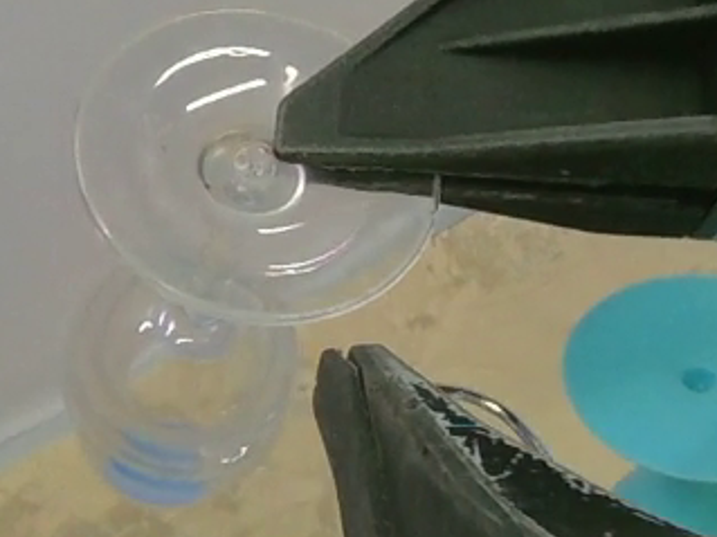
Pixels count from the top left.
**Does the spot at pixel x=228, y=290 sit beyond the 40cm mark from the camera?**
Nope.

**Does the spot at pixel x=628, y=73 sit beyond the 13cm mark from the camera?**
Yep.

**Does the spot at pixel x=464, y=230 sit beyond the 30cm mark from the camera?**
Yep.

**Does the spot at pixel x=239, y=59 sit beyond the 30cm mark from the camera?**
Nope.

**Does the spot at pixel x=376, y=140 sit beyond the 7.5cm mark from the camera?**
Yep.

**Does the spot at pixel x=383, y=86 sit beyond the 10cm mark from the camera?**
Yep.

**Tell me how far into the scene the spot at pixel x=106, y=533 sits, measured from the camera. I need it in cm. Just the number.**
63.9

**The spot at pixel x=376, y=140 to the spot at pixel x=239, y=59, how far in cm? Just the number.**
3.3

